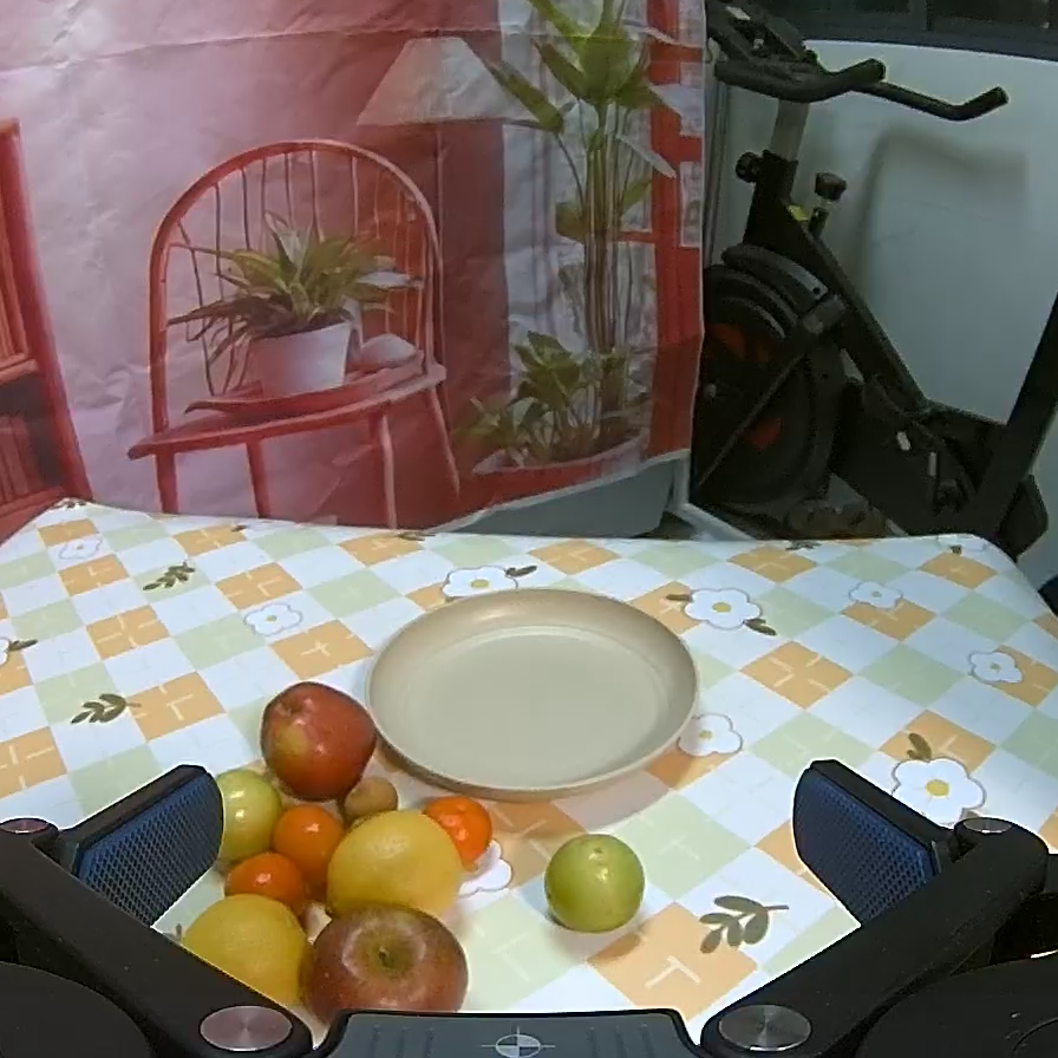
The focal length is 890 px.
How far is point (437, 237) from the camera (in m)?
1.154
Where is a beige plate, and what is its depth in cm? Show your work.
Position in the image: (511, 694)
Opposite edges: (367, 693), (696, 693)
Size in the image = 696 − 367 = 329 px
Physical size ≈ 19.5 cm
Depth = focal length × physical size ÷ size in the image = 890 × 19.5 ÷ 329 = 52.8 cm
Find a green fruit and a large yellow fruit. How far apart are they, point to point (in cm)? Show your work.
Green fruit: pixel (596, 881), depth ≈ 36.6 cm
Large yellow fruit: pixel (393, 860), depth ≈ 36.8 cm
Offset across the image ≈ 8.9 cm
Depth offset = 36.8 − 36.6 = 0.2 cm
Distance = √(offset across the image² + depth offset²) = √(8.9² + 0.2²) = 8.9 cm
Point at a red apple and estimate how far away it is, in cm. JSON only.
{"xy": [380, 955], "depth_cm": 31.6}
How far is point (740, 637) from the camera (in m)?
0.588
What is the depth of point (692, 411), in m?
1.641
